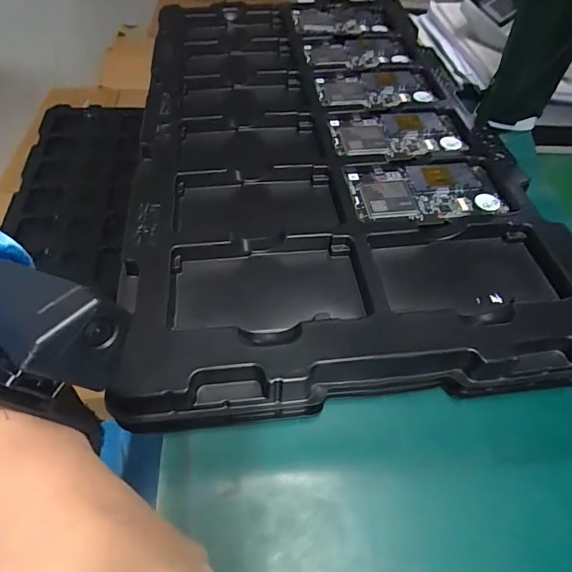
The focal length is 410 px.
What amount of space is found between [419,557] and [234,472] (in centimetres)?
10.7

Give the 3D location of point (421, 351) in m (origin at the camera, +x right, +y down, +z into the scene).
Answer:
(0.082, 0.039, 0.245)

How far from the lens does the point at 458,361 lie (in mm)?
249

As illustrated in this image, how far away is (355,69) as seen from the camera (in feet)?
1.571

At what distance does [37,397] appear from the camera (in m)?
0.141

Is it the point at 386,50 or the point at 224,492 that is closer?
the point at 224,492

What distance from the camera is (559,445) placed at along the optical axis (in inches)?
9.86

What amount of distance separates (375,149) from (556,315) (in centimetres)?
20.7

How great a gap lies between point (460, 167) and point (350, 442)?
0.262 m

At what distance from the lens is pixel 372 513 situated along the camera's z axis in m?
0.223

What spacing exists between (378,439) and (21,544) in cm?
19.0

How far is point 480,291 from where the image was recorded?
295mm

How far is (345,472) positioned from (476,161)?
0.293 meters

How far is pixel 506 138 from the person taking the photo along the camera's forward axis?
17.13 inches

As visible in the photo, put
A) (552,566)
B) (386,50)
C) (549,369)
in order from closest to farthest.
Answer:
(552,566) < (549,369) < (386,50)

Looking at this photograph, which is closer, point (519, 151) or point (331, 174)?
point (331, 174)

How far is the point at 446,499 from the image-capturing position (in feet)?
0.753

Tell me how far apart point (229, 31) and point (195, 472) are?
0.575m

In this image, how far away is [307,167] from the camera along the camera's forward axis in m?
0.355

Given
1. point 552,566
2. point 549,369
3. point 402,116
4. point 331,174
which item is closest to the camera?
point 552,566

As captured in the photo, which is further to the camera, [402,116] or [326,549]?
[402,116]

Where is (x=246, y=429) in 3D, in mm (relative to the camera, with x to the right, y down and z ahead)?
(-24, 87, 247)

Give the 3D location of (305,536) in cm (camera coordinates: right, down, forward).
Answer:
(1.1, 13.2, 21.5)
